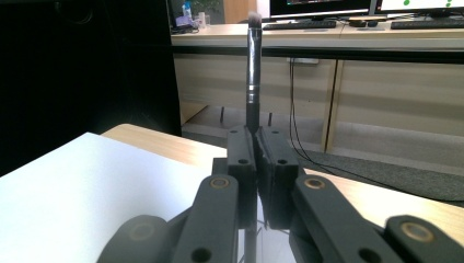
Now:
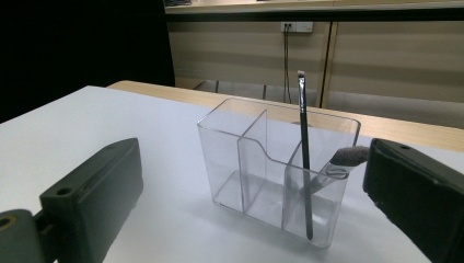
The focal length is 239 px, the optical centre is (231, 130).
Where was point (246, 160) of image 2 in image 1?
out of view
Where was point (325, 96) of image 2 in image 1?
[332, 127]
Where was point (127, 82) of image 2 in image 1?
[127, 126]
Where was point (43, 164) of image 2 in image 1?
[23, 245]
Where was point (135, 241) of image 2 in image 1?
out of view
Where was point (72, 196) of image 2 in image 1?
on the gripper
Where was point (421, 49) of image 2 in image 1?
[432, 84]
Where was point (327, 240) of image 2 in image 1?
out of view
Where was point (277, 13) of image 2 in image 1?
[282, 49]
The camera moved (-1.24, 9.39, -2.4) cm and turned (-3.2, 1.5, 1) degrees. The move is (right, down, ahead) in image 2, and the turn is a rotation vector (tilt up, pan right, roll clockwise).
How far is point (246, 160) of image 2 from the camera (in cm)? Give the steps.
Match in image 1: out of view, so can't triangulate
Depth by eye ≈ 20.1 cm
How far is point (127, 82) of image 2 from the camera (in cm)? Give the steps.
Match in image 1: (127, 126)
Lens distortion: small
With the camera's turn undone = (127, 126) rotated by (3.2, -1.5, -1) degrees = (119, 114)
Shift in y = 114 - 82 = 32 px
Pixels from centre = 114 - 130 = -16 px
Depth = (focal length × move down - pixels from centre × move ahead) / shift = (239 × 9.39 - (-16) × (-2.4)) / 32 = (2244.21 - 38.4) / 32 = 2205.81 / 32 = 68.9 cm
